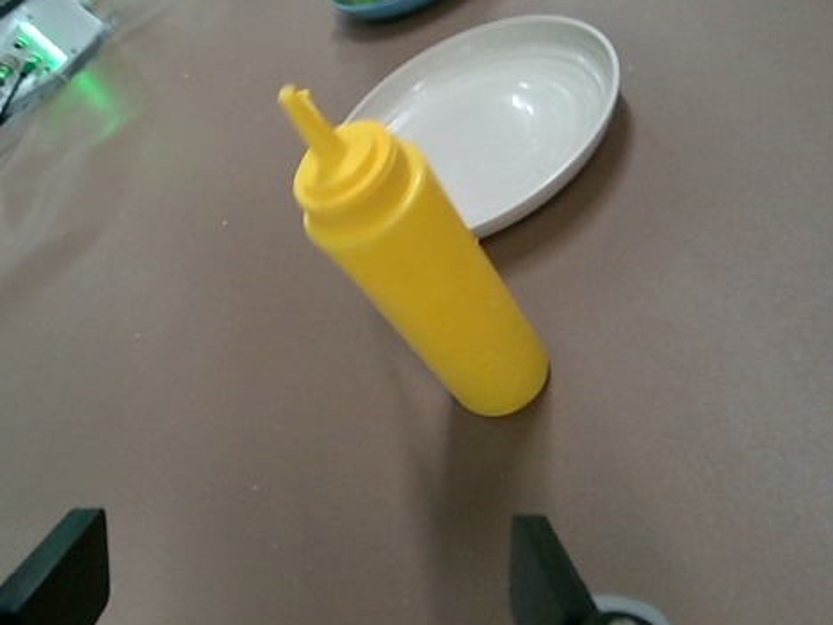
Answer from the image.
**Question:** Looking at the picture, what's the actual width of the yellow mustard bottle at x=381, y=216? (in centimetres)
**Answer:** Somewhere near 4.2 cm.

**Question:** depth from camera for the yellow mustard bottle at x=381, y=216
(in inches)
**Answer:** It's about 8.5 in away.

